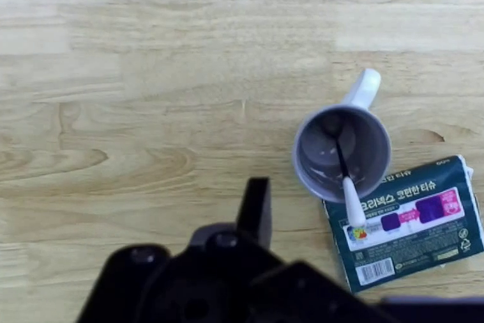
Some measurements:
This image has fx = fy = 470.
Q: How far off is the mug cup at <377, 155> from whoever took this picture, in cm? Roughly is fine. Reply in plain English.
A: From the viewpoint of this photo, the mug cup at <377, 155> is 42 centimetres away.
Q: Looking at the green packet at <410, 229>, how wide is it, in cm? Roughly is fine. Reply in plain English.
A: The green packet at <410, 229> has a width of 11 centimetres.
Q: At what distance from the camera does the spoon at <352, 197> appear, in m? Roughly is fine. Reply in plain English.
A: The estimated depth of the spoon at <352, 197> from the camera is 0.38 metres.
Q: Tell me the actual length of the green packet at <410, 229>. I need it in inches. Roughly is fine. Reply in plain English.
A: Tip to tip, the green packet at <410, 229> measures about 6 inches.
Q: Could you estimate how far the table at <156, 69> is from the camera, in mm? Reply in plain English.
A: The camera is separated from the table at <156, 69> by 500 millimetres.
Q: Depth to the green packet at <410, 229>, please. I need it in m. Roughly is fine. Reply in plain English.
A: Seen from the camera, the green packet at <410, 229> lies at a depth of 0.50 metres.
